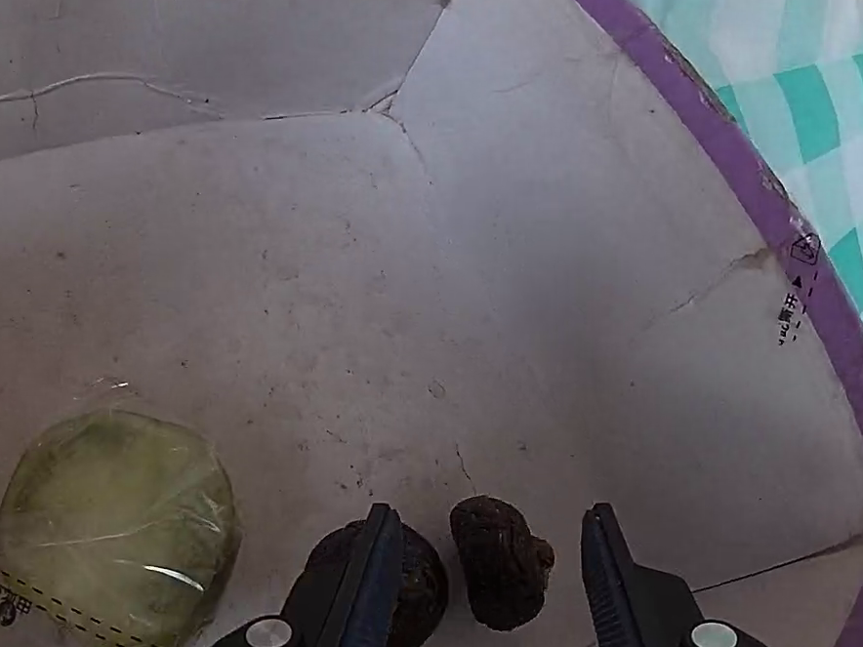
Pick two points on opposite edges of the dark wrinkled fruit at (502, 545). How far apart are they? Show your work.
Actual span ≈ 3.8 cm
Endpoints: (490, 497), (523, 624)
Span in pixels = √((523 − 490)² + (624 − 497)²) = 131 px
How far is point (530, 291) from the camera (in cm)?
23.0
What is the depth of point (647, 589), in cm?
8.9
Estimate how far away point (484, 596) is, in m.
0.162
